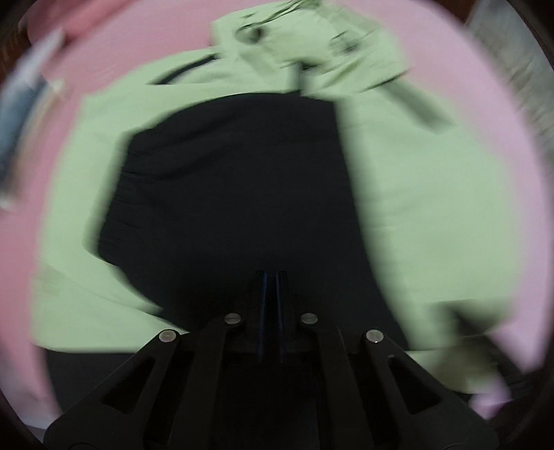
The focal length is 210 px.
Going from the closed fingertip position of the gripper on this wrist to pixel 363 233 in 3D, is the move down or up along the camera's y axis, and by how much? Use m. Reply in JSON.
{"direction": "up", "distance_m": 0.029}

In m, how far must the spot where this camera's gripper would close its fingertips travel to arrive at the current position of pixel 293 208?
0.05

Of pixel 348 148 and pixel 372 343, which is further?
pixel 348 148

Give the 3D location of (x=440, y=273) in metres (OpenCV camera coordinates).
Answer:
(0.129, 0.038, 0.128)

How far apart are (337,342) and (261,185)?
0.341 feet

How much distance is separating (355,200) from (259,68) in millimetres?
158

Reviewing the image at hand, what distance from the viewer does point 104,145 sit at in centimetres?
14.5

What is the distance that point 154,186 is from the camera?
0.14 metres

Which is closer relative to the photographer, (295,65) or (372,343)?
(372,343)

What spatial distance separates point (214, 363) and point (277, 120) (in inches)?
6.17

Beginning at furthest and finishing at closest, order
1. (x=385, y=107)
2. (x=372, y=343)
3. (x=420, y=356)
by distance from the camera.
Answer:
1. (x=385, y=107)
2. (x=420, y=356)
3. (x=372, y=343)

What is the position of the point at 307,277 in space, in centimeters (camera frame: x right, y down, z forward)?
(1.9, 3.1, 12.4)

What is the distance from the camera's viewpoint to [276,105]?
0.500 feet

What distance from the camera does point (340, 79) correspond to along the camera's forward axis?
168 millimetres

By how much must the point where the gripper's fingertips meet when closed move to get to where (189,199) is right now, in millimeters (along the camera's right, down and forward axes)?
(-58, -52, 4)

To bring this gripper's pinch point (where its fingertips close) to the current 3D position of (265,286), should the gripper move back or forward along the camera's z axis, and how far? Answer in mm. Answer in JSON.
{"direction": "back", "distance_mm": 26}

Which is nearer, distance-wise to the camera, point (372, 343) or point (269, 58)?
point (372, 343)

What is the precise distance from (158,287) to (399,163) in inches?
7.86

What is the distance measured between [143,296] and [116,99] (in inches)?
8.55

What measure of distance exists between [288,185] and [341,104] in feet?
0.31

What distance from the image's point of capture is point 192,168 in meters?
0.14

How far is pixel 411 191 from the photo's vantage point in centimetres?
14.1

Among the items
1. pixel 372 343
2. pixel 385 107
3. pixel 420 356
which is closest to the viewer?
pixel 372 343

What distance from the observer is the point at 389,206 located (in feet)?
0.45

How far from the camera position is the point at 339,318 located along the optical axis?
0.12 m

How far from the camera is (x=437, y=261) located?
130 mm

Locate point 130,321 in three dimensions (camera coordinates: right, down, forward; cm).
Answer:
(-10.4, 6.9, 11.3)
